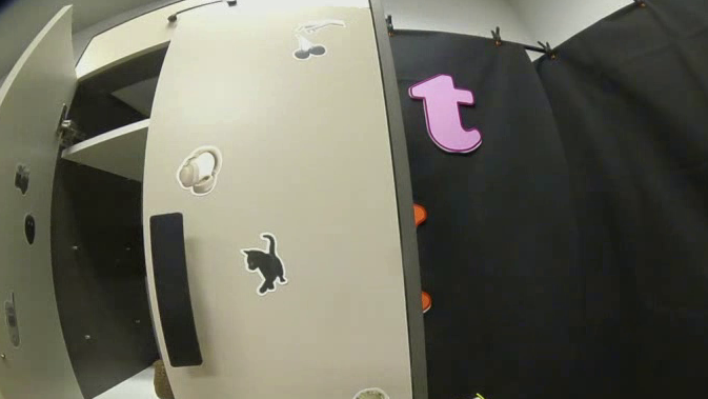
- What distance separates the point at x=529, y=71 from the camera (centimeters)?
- 103.0 cm
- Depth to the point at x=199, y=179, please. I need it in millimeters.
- 320 mm
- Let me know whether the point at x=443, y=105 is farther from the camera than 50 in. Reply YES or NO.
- NO
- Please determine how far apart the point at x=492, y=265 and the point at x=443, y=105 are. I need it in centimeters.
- 54.5 cm
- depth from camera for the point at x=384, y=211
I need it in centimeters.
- 35.5 cm
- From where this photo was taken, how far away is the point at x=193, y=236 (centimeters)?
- 30.3 cm
